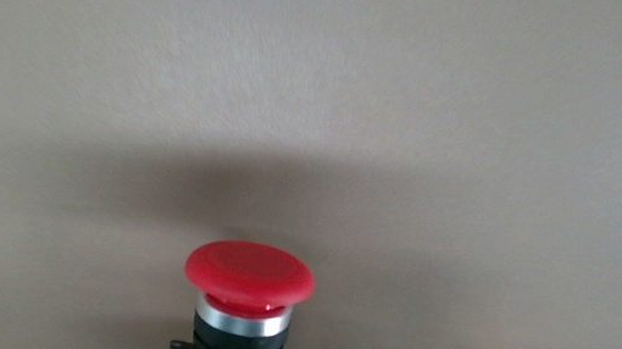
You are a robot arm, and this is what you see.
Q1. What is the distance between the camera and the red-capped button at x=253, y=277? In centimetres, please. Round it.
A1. The camera sees the red-capped button at x=253, y=277 at a depth of 14 cm.

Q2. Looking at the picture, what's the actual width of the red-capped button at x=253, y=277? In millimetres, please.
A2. The red-capped button at x=253, y=277 measures 39 mm across.

